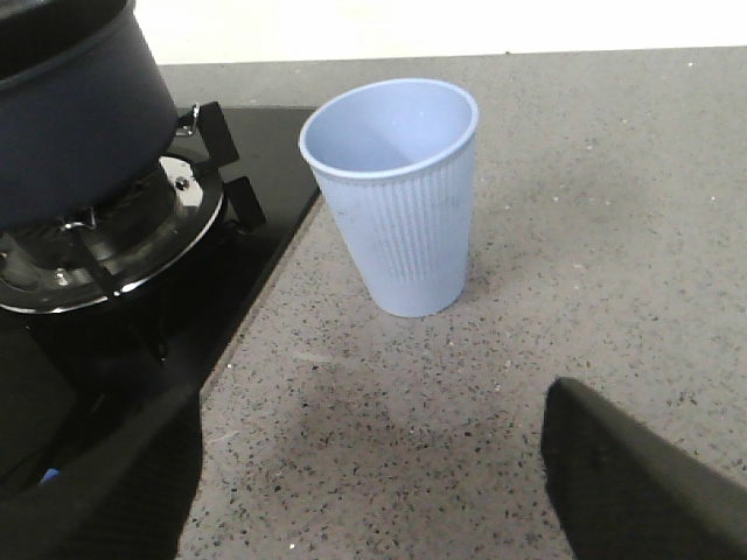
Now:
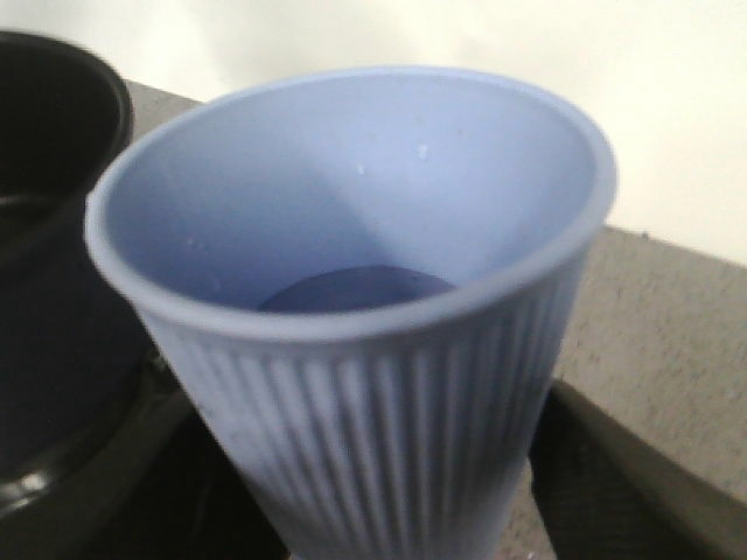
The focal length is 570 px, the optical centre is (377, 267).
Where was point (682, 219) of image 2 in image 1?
[533, 30]
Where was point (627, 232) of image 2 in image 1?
[501, 53]
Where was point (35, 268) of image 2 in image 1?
[107, 59]
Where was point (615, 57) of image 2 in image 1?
out of view
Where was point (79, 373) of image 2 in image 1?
[142, 140]
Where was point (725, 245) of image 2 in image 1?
[567, 39]
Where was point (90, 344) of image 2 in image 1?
[144, 122]
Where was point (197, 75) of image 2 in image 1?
[174, 37]
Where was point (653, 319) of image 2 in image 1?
[519, 94]
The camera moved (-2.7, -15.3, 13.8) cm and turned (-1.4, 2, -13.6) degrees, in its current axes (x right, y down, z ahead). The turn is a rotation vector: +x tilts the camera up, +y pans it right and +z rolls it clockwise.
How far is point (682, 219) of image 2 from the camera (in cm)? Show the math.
Match in image 1: (533, 30)
Lens distortion: small
Without the rotation = (533, 30) rotated by (1.4, -2, 13.6) degrees = (566, 57)
Parallax in y = 57 - 219 = -162 px
Pixels from centre = 57 - 267 = -210 px
Depth = (focal length · move down - pixels from centre · move ahead) / parallax = (570 · (-15.3) - (-210) · 13.8) / (-162) = (-8721 - (-2898)) / (-162) = -5823 / (-162) = 35.9 cm
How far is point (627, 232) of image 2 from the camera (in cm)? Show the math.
Match in image 1: (501, 53)
Lens distortion: small
Without the rotation = (501, 53) rotated by (1.4, -2, 13.6) degrees = (530, 72)
Parallax in y = 72 - 232 = -160 px
Pixels from centre = 72 - 267 = -195 px
Depth = (focal length · move down - pixels from centre · move ahead) / parallax = (570 · (-15.3) - (-195) · 13.8) / (-160) = (-8721 - (-2691)) / (-160) = -6030 / (-160) = 37.7 cm
